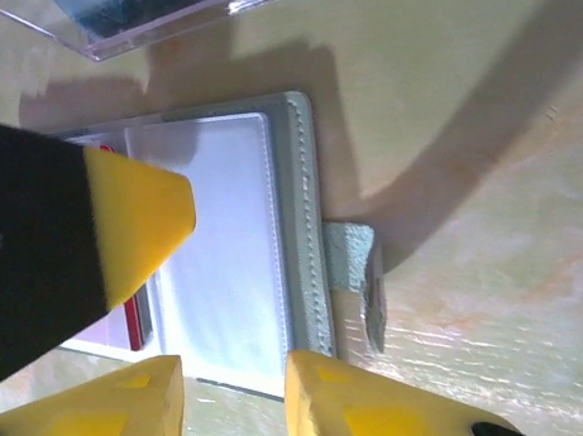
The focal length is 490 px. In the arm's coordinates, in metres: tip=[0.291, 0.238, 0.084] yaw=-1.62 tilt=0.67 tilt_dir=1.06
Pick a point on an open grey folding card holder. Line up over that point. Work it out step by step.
Open grey folding card holder: at (234, 235)
Spot straight below the gripper: (365, 273)
Error right in the picture ~ -0.043 m
Error up in the picture ~ 0.008 m
Picture right, in the arm's axes = (cos(yaw), sin(yaw)) = (cos(-1.62), sin(-1.62)) = (-0.049, -0.999)
Picture up, in the arm's axes = (-sin(yaw), cos(yaw)) = (0.999, -0.049)
Move = error right * picture right + error up * picture up = -0.043 * (-0.049, -0.999) + 0.008 * (0.999, -0.049) = (0.010, 0.043) m
Goal = tip + move = (0.291, 0.238) + (0.010, 0.043) = (0.301, 0.281) m
Length of the move = sqrt(0.010**2 + 0.043**2) = 0.044 m
Lined up to begin with (within 0.02 m)? 0.044 >= 0.02, so no
